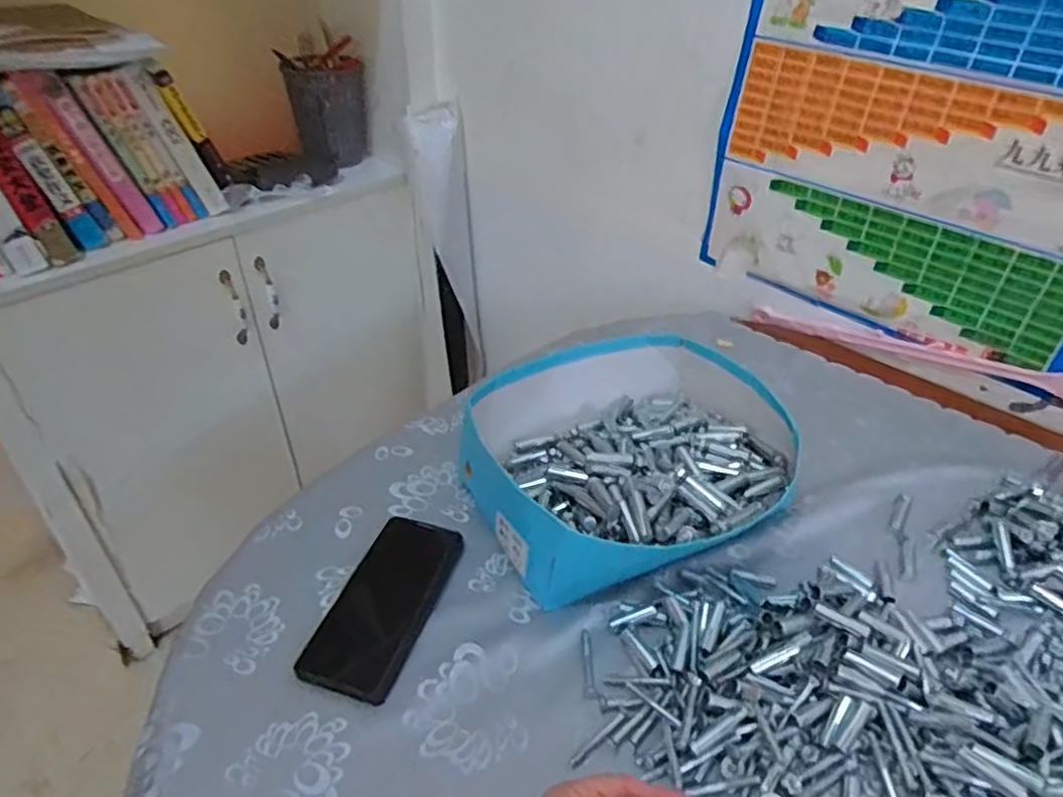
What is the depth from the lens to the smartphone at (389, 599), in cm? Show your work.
Edges: (424, 522), (334, 692)
Physical span parallel to the image plane ≈ 16.2 cm
Span in pixels = √((424 − 334)² + (692 − 522)²) = 192 px
Focal length ≈ 680 px
Depth = focal length × physical span / span in pixels = 680 × 16.2 / 192 = 57.4 cm
